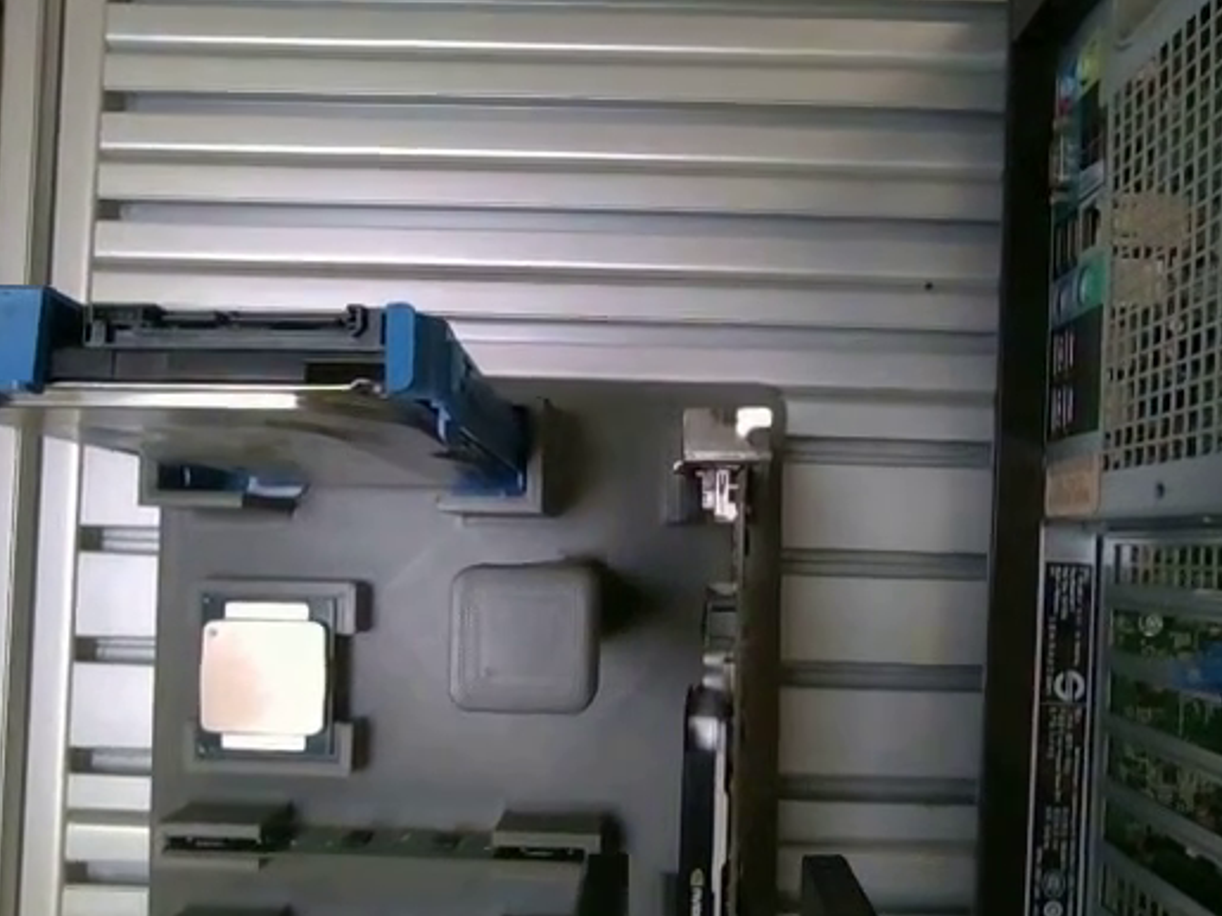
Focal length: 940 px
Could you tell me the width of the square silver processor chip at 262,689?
1.7 in

